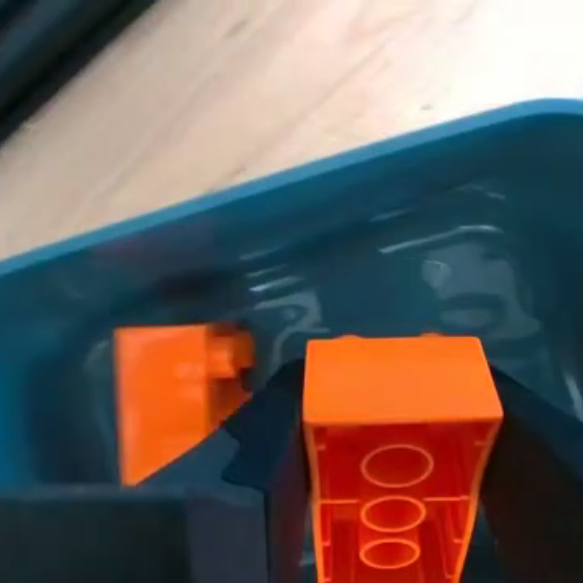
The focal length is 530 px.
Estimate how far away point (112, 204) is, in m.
0.156
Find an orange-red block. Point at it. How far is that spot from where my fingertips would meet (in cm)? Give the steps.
Where the fingertips would meet: at (396, 388), depth: about 11.0 cm
Orange-red block: at (402, 407), depth: about 7.9 cm
Forward = object depth - fingertip depth = 7.9 - 11.0 = -3.1 cm
Right of the fingertips: about -0.2 cm
Down from the fingertips: about -0.2 cm
Straight-line distance = sqrt(forward^2 + right^2 + down^2) = sqrt((-3.1)^2 + (-0.2)^2 + (-0.2)^2) = 3.1 cm
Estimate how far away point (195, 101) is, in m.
0.158
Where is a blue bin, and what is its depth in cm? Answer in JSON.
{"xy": [489, 227], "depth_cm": 14.8}
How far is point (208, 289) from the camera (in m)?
0.148
